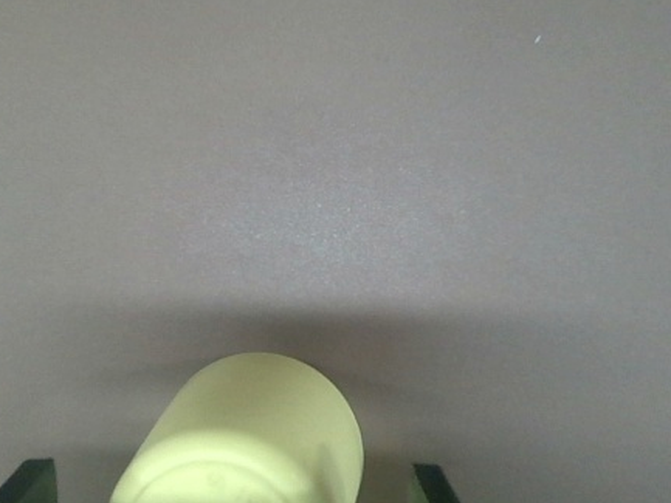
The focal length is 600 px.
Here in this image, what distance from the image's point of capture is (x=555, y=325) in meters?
0.22

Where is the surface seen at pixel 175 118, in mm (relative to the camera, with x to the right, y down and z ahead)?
(-61, -51, 226)

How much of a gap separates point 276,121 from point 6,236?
0.11 meters

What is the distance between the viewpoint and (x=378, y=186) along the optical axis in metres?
0.22

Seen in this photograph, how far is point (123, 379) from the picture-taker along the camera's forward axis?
22.0 cm

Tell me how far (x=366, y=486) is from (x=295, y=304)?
71 millimetres

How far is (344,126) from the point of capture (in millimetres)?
225

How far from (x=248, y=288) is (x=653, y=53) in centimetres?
16.9

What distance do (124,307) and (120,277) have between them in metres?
0.01

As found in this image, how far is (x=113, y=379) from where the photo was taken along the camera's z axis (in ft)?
0.72

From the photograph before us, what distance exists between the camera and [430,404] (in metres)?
0.22

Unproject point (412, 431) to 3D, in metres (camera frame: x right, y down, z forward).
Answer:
(0.028, 0.065, 0.219)

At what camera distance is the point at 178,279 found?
0.22 meters

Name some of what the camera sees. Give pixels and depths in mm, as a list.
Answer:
- yellow cup (236, 499): 134 mm

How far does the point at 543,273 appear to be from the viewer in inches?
8.76
